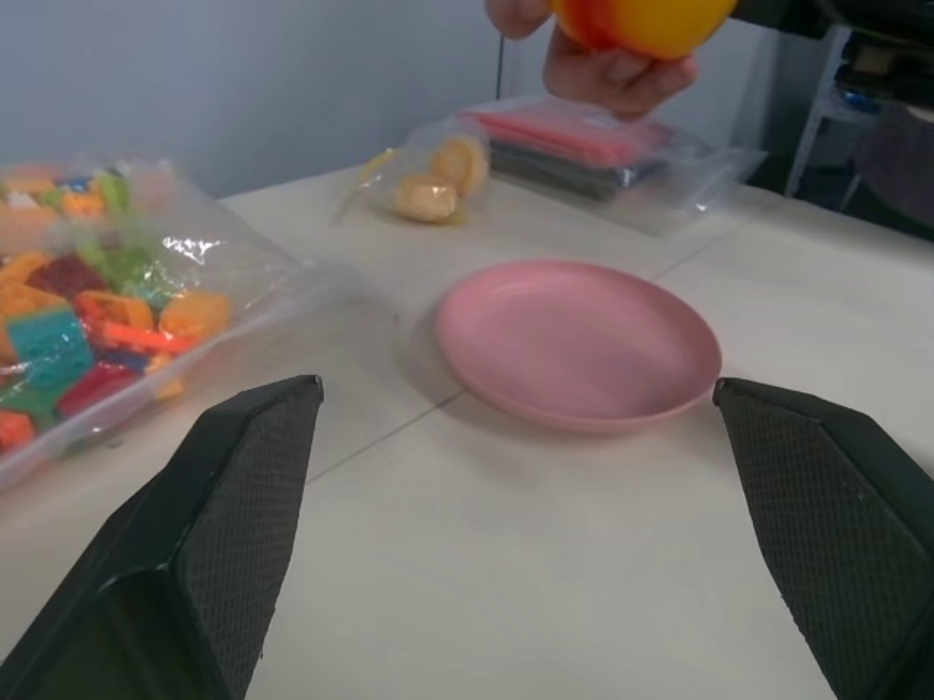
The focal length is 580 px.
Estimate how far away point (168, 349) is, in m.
0.33
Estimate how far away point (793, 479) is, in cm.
8.0
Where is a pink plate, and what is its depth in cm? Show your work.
Pixel: (575, 346)
Edges: (436, 319), (717, 375)
Span in the image = √((717 - 436)² + (375 - 319)²) = 287 px
True span ≈ 18.8 cm
Distance = focal length · true span / span in the image = 580 · 18.8 / 287 = 38.0 cm
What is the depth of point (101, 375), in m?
0.30
